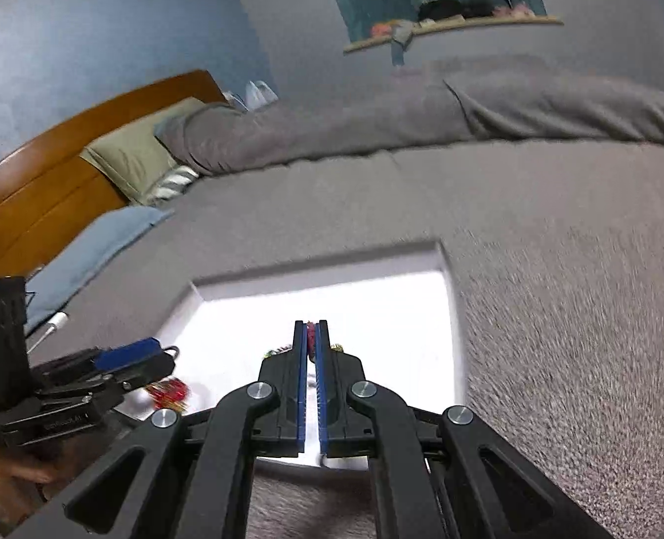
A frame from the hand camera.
the spot at pixel (201,73) observed depth:
1.44 metres.
depth of the spot at pixel (241,67):
1.76 metres.
estimated 3D distance, the spot at pixel (241,67) to the spot at pixel (345,313):
2.21 metres.
distance camera to the spot at pixel (345,313):
0.26 metres.
point-to-point distance the spot at pixel (259,87)–the spot at pixel (355,44):
0.76 metres.
the spot at pixel (429,15) depth estimate:
1.44 metres.
